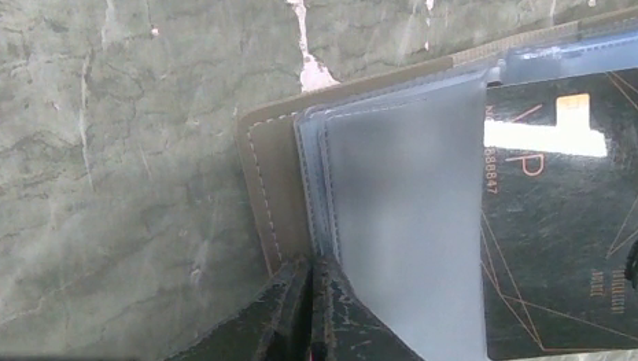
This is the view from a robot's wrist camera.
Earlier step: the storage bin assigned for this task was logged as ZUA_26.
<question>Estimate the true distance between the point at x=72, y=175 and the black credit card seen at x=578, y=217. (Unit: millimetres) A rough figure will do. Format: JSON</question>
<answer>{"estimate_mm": 129}</answer>
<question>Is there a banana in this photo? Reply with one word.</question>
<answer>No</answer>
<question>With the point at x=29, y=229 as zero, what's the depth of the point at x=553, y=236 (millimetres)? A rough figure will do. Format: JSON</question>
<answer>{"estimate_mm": 38}</answer>
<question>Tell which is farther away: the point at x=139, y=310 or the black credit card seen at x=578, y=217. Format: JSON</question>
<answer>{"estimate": "black credit card seen at x=578, y=217"}</answer>
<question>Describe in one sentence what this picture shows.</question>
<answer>A card holder with stitched edges and clear plastic sleeves lies open on a grey, marked surface, with a black card in it and dark gripper fingers at the bottom edge.</answer>
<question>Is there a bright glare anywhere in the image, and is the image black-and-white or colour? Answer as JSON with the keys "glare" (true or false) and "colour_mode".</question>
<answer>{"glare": true, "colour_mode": "colour"}</answer>
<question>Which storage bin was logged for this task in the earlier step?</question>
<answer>The storage bin logged was ZUA_26.</answer>
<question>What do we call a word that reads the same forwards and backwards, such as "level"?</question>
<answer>A word that reads the same in both directions is called a palindrome.</answer>
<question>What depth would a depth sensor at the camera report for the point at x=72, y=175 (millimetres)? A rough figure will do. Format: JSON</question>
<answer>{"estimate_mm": 126}</answer>
